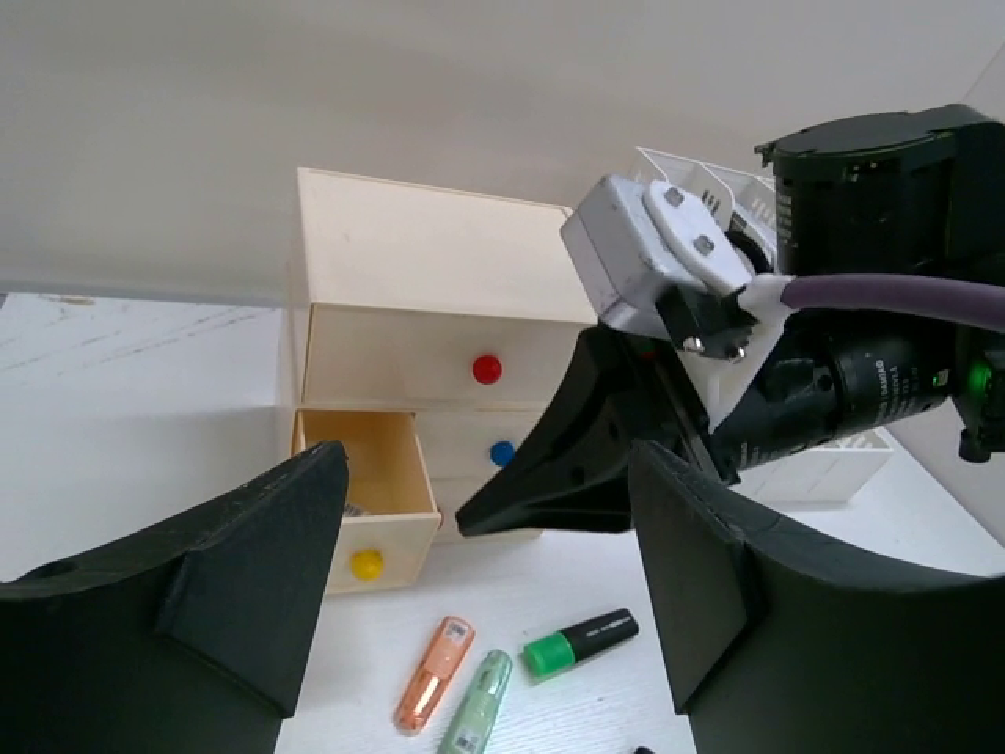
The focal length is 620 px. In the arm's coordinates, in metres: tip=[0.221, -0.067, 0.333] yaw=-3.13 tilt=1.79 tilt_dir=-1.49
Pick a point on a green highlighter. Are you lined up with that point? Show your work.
Green highlighter: pixel (473, 723)
Where the gripper would land if lowered vertically: below the picture
Error right in the picture ≈ 0.078 m
Error up in the picture ≈ 0.076 m
Picture right, in the arm's axes = (cos(yaw), sin(yaw)) = (cos(-3.13), sin(-3.13)) = (-1.000, -0.012)
Picture up, in the arm's axes = (-sin(yaw), cos(yaw)) = (0.012, -1.000)
Move = error right * picture right + error up * picture up = 0.078 * (-1.000, -0.012) + 0.076 * (0.012, -1.000) = (-0.077, -0.077) m
Target = tip + move = (0.221, -0.067) + (-0.077, -0.077) = (0.144, -0.144) m
Distance to move = sqrt((-0.077)^2 + (-0.077)^2) = 0.109 m
Lined up (within 0.02 m)? 0.109 >= 0.02, so no
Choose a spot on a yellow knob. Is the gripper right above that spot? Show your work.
Yellow knob: pixel (368, 561)
Where the gripper would land if lowered vertically: below the picture
Error right in the picture ≈ -0.016 m
Error up in the picture ≈ 0.109 m
Picture right, in the arm's axes = (cos(yaw), sin(yaw)) = (cos(-3.13), sin(-3.13)) = (-1.000, -0.012)
Picture up, in the arm's axes = (-sin(yaw), cos(yaw)) = (0.012, -1.000)
Move = error right * picture right + error up * picture up = -0.016 * (-1.000, -0.012) + 0.109 * (0.012, -1.000) = (0.017, -0.109) m
Target = tip + move = (0.221, -0.067) + (0.017, -0.109) = (0.238, -0.176) m
Distance to move = sqrt(0.017^2 + (-0.109)^2) = 0.110 m
Lined up (within 0.02 m)? 0.110 >= 0.02, so no
